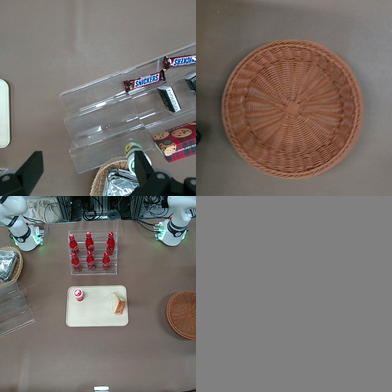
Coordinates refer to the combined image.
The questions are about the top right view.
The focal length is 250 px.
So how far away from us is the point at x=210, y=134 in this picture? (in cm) 59.5 centimetres
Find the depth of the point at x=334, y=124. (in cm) 56.4 centimetres
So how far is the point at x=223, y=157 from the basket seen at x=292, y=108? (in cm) 20.4 centimetres
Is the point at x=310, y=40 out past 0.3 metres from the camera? yes
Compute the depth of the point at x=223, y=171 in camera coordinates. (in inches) 23.8 inches
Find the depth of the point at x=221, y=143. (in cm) 59.7 centimetres
